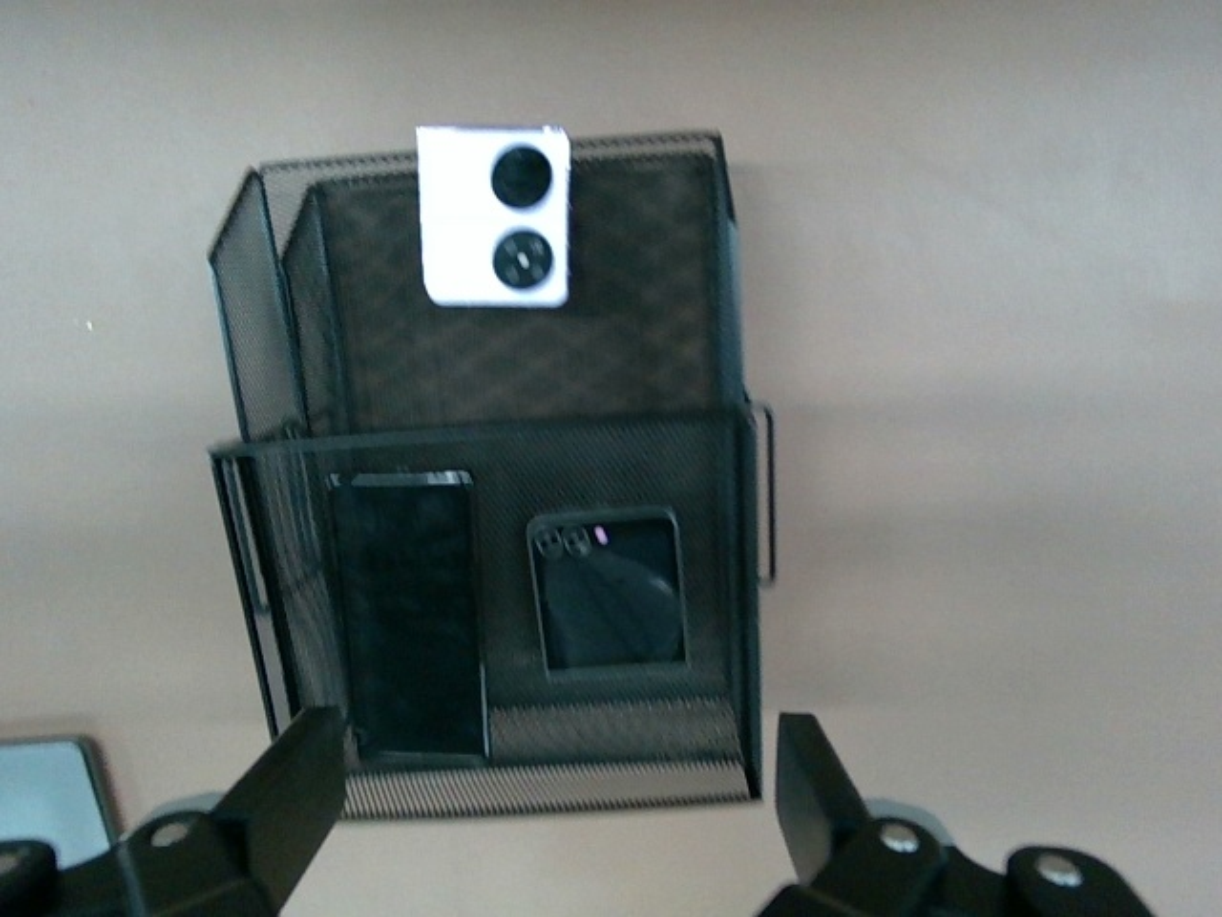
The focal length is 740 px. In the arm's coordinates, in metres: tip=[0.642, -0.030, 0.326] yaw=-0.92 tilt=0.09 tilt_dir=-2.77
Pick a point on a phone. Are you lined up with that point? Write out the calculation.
Phone: at (405, 526)
Spot straight below the gripper: (606, 451)
Gap right in the picture ≈ -0.108 m
Gap up in the picture ≈ -0.023 m
Picture right, in the arm's axes = (cos(yaw), sin(yaw)) = (cos(-0.92), sin(-0.92)) = (0.606, -0.796)
Picture up, in the arm's axes = (-sin(yaw), cos(yaw)) = (0.796, 0.606)
Move = gap right × picture right + gap up × picture up = -0.108 × (0.606, -0.796) + (-0.023) × (0.796, 0.606) = (-0.084, 0.072) m
Target = tip + move = (0.642, -0.030) + (-0.084, 0.072) = (0.558, 0.042) m
Length of the move = √((-0.084)² + 0.072²) = 0.111 m
Lined up (within 0.02 m)? 0.111 ≥ 0.02, so no
